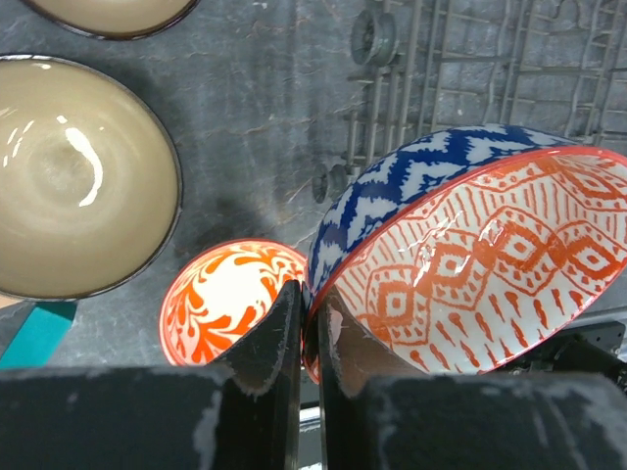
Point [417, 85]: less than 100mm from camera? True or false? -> False
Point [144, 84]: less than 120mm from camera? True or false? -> False
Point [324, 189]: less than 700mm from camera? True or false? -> True
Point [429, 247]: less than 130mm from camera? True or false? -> False
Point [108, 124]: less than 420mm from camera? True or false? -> True
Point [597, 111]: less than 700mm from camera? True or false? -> True
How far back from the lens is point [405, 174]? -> 104mm
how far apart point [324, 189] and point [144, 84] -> 150mm
